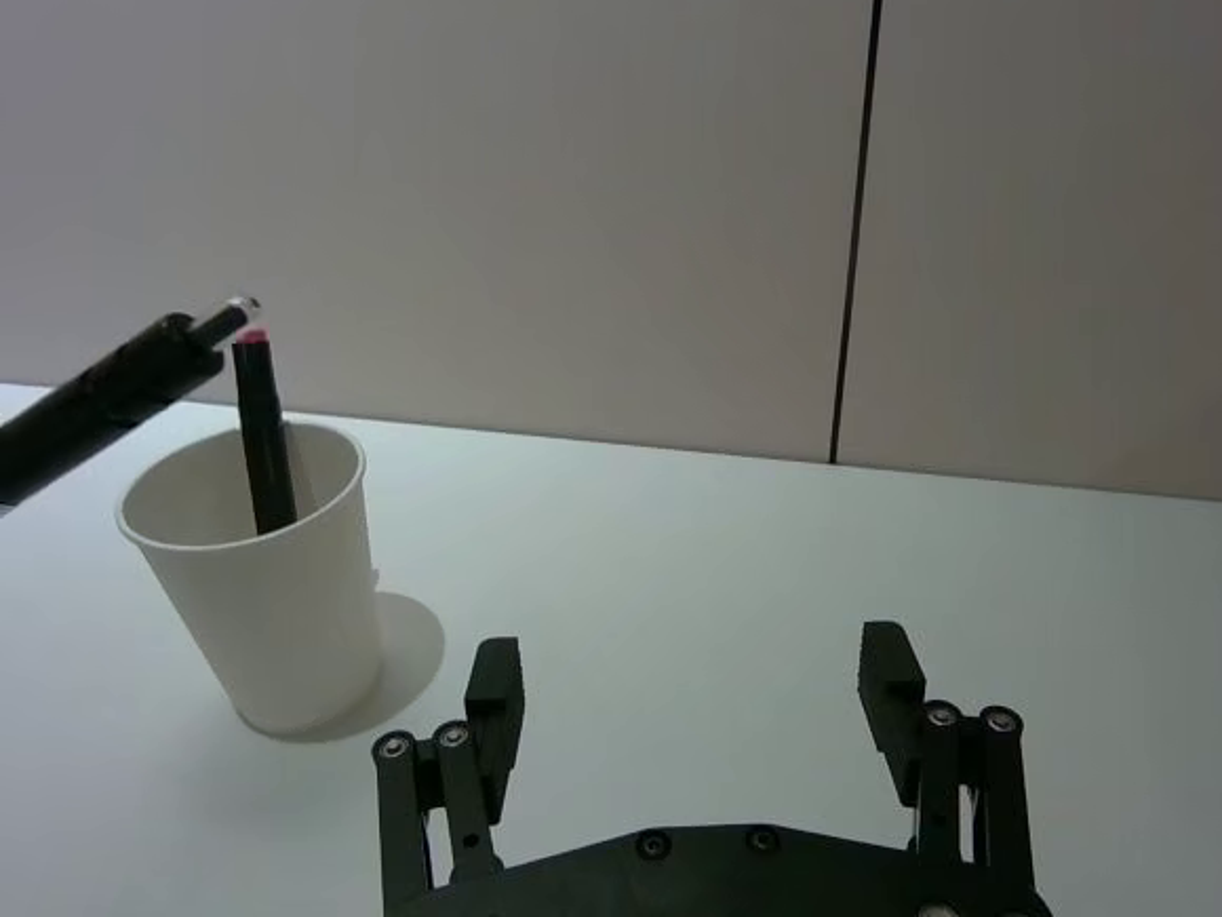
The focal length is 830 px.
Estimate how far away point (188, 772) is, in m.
0.34
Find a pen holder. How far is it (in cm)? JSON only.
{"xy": [274, 606], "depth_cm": 30.9}
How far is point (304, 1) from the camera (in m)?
0.45
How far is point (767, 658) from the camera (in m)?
0.39
